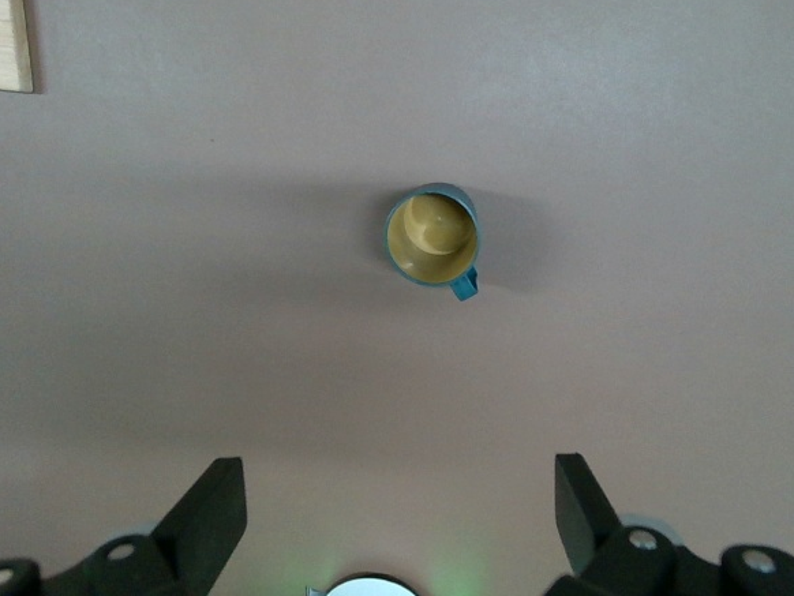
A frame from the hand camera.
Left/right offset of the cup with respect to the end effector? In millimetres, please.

9 mm to the right.

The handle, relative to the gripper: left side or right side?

Right.

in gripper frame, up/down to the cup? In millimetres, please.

60 mm up.

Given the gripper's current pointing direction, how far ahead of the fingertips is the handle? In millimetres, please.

Around 342 mm.

